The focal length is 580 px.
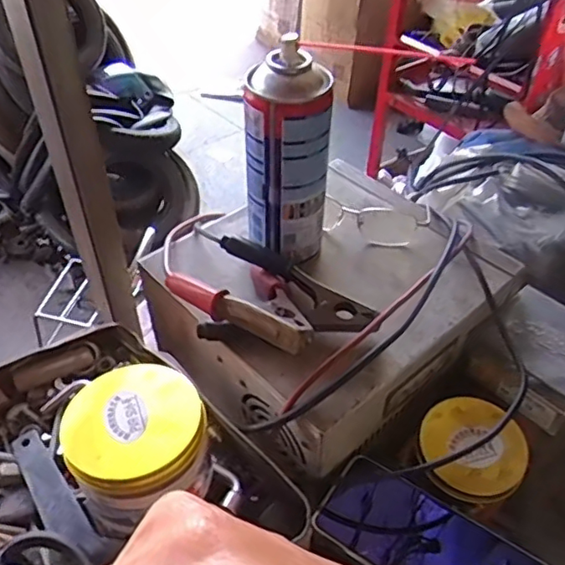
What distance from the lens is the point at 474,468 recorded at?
1.404 ft

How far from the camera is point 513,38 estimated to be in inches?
44.39

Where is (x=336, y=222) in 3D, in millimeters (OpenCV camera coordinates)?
(49, -55, 539)

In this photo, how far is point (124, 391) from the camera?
35.9cm

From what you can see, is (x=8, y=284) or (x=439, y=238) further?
(x=8, y=284)

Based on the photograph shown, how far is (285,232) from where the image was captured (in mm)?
471

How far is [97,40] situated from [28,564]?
1948 mm

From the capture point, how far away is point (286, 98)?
1.303 ft

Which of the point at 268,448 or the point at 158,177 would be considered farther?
the point at 158,177

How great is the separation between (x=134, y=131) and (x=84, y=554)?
1.726m

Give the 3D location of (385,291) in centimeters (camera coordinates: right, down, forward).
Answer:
(8.7, 0.8, 49.2)

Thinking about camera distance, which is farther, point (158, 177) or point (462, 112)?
point (158, 177)

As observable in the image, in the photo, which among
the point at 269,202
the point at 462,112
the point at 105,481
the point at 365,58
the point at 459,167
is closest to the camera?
the point at 105,481

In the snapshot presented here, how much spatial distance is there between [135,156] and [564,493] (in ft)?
5.604

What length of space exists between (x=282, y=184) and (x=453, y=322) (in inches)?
6.82

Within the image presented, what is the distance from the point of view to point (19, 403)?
445mm

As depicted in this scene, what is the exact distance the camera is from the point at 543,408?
1.518 ft

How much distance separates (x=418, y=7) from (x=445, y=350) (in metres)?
2.305

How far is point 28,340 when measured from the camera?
1763mm

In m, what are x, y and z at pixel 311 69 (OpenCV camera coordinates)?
(0.020, -0.144, 0.398)

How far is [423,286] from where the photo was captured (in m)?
0.456

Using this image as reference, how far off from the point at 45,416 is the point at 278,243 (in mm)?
222

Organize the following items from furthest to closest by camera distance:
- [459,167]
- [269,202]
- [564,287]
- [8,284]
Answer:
[8,284] → [459,167] → [564,287] → [269,202]
